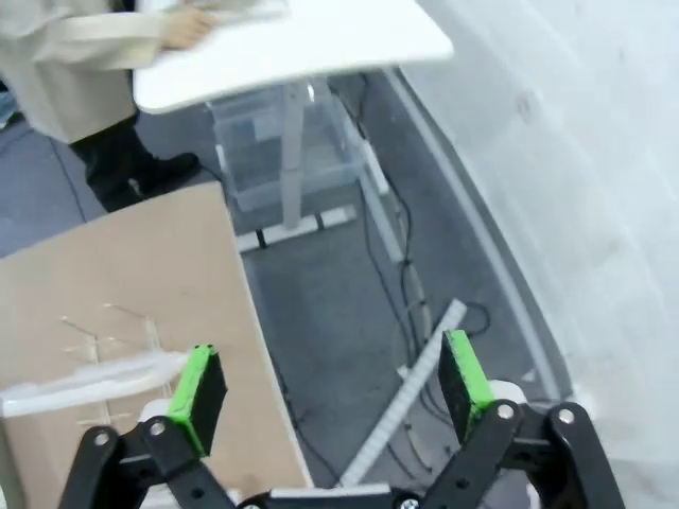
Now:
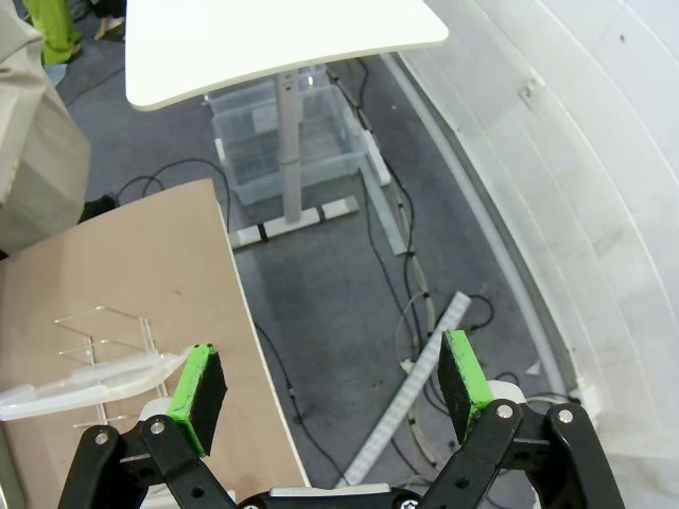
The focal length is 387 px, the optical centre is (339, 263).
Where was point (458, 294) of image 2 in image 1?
[455, 302]
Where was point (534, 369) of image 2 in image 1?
[529, 376]
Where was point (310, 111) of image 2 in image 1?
[310, 121]
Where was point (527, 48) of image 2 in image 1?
[526, 60]
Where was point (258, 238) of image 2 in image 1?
[256, 244]
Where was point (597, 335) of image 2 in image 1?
[592, 344]
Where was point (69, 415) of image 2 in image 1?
[72, 412]
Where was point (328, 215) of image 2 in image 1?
[326, 223]
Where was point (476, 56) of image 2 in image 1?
[476, 68]
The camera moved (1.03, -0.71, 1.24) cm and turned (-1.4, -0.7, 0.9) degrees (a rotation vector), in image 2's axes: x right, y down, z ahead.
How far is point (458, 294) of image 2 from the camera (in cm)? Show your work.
Same point in image 1: (455, 302)
Lens distortion: small
Without the rotation = (455, 302) rotated by (1.4, 0.7, -0.9) degrees = (460, 291)
Parallax in y = 291 - 294 = -3 px, too small to triangulate
Depth ≈ 139.7 cm
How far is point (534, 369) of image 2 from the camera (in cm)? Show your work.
Same point in image 1: (529, 376)
Lens distortion: too large to triangulate
Depth ≈ 133.7 cm
